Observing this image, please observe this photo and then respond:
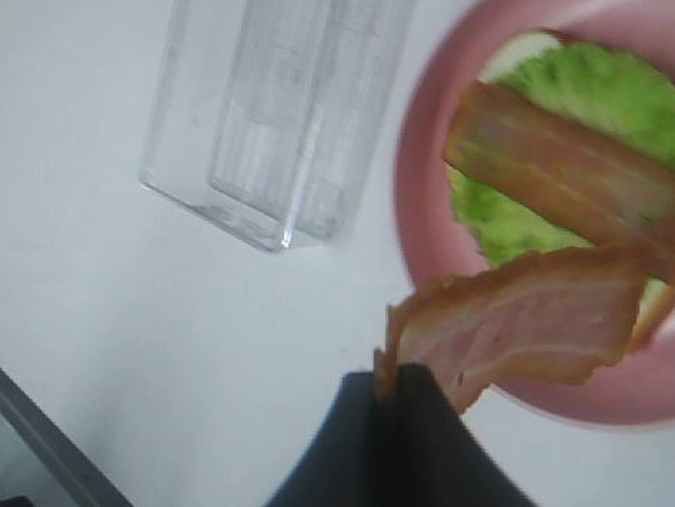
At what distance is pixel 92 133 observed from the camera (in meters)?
0.601

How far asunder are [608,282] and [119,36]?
50.0cm

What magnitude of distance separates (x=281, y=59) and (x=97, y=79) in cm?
20.8

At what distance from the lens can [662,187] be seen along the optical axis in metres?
0.284

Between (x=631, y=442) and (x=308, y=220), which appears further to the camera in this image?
(x=308, y=220)

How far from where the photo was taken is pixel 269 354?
0.468m

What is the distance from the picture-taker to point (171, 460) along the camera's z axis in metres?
0.530

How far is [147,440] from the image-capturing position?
0.549 metres

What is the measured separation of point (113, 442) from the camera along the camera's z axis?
577 millimetres

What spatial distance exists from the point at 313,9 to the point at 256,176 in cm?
11.3

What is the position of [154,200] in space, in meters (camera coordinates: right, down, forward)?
(-0.138, -0.040, 0.547)

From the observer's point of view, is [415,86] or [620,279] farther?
[415,86]

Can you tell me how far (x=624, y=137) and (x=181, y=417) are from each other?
36.4 cm

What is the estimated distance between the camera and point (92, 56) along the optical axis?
60.0 cm

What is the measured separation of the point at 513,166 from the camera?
0.326m

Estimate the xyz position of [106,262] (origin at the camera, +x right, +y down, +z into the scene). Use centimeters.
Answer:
(-18.5, 0.7, 58.6)

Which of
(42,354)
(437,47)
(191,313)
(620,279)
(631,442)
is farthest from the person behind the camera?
(42,354)

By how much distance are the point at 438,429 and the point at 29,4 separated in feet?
2.255

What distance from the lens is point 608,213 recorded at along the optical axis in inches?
11.80

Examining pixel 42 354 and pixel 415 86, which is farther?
pixel 42 354

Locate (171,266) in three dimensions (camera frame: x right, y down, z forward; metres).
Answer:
(-0.122, 0.009, 0.534)

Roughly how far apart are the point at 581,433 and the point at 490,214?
0.367 ft

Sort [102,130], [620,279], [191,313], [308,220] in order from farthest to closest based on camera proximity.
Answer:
[102,130] → [191,313] → [308,220] → [620,279]
